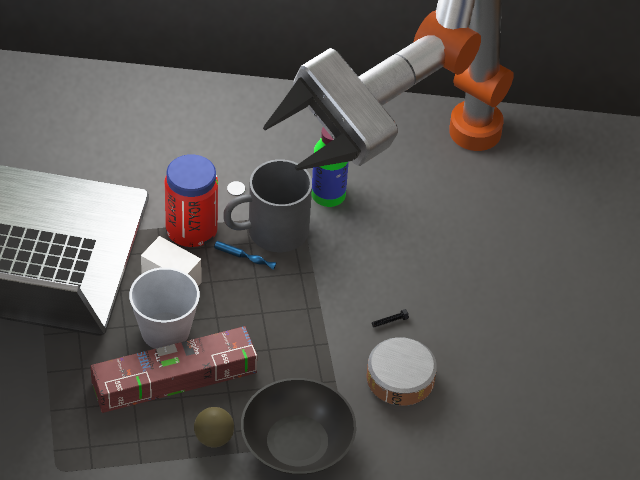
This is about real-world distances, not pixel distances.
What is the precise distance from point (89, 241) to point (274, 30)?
477 mm

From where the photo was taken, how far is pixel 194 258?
96.41 inches

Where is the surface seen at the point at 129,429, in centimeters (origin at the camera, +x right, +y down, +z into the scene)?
(-23.1, 22.9, 233.6)

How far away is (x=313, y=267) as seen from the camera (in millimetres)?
2511

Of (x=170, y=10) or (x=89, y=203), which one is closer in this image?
(x=89, y=203)

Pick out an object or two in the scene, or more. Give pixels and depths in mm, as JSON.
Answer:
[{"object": "cup", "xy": [164, 305], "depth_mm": 2440}, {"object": "ball", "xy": [214, 427], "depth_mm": 2291}]

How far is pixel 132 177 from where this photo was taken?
259.7 cm

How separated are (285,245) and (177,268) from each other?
15.9cm

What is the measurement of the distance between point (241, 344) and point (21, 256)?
0.324 metres

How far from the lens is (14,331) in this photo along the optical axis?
7.949 feet

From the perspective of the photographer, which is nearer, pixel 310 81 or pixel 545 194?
pixel 310 81

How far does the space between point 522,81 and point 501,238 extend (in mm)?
350

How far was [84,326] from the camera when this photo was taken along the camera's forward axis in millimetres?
2390

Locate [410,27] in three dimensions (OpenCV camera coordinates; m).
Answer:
(0.129, -0.303, 2.757)

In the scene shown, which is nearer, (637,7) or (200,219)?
(200,219)

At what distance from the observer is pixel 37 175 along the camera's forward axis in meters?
2.575

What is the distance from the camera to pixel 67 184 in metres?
2.567

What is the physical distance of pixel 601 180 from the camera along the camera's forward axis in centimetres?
263.2
